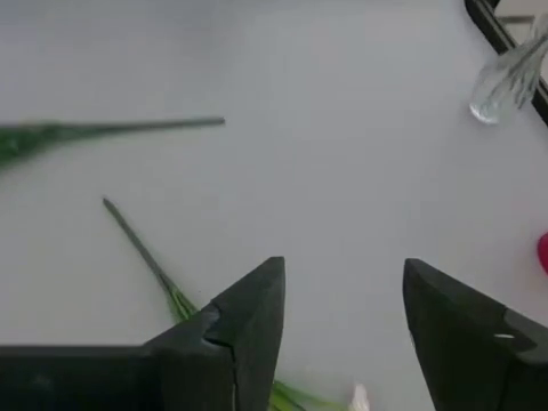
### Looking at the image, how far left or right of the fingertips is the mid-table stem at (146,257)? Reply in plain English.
13.9 cm to the left or so.

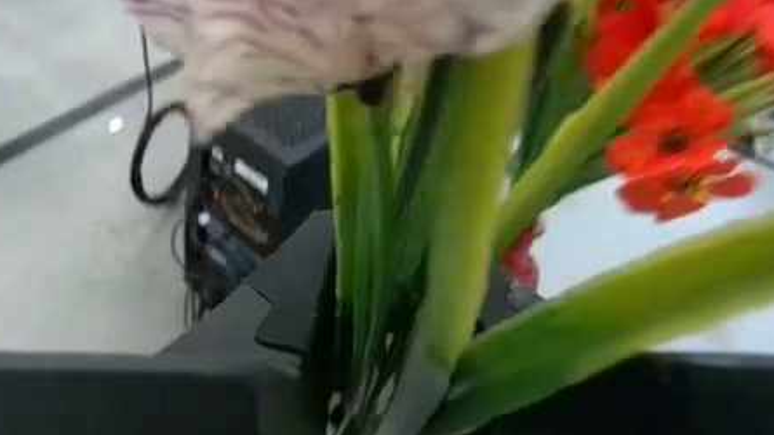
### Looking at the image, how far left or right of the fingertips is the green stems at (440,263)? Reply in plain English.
0.5 cm to the right or so.

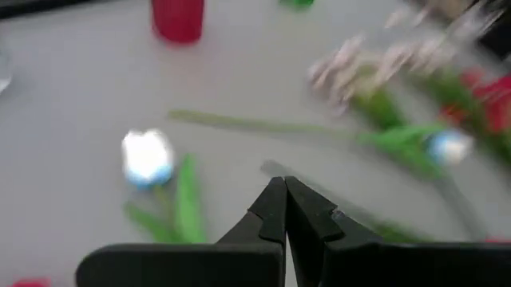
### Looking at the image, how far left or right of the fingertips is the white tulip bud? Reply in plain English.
9.6 cm to the left or so.

